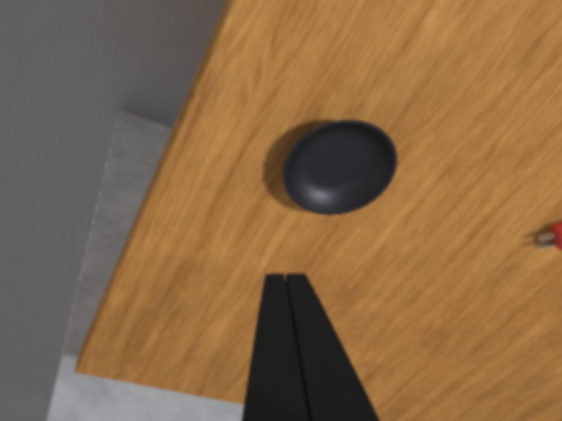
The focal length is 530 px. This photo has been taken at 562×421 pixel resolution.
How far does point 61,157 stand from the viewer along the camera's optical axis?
1.41 m

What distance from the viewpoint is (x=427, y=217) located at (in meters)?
0.54

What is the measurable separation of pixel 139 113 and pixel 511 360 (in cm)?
102.9

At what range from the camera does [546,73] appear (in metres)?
0.46

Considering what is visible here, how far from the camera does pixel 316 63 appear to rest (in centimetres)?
42.4

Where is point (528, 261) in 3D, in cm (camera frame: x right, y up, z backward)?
(26.9, -5.6, -60.5)

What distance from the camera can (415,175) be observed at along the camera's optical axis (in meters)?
0.51

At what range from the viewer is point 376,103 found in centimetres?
45.4

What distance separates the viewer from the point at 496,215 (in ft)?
1.82

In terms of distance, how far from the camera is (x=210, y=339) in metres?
0.63

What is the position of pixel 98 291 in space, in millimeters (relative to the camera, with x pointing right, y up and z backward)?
(-311, -138, -874)

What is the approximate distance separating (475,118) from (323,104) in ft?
0.45
